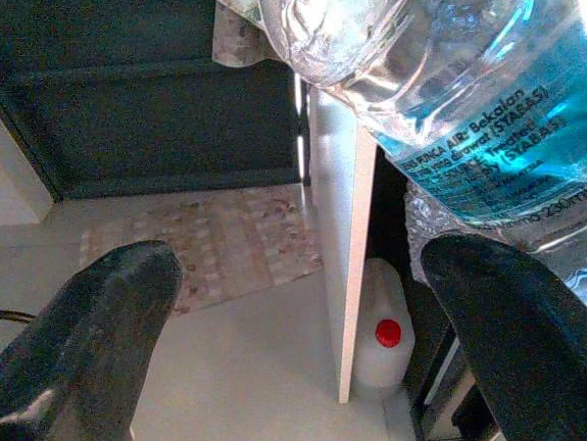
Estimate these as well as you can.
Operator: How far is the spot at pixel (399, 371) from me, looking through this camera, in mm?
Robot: 699
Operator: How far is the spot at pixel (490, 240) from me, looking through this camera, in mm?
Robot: 87
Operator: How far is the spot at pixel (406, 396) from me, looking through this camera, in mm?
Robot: 789
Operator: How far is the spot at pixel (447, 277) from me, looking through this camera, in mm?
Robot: 93
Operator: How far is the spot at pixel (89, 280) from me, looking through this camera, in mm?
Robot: 76
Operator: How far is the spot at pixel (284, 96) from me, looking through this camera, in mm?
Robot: 1028
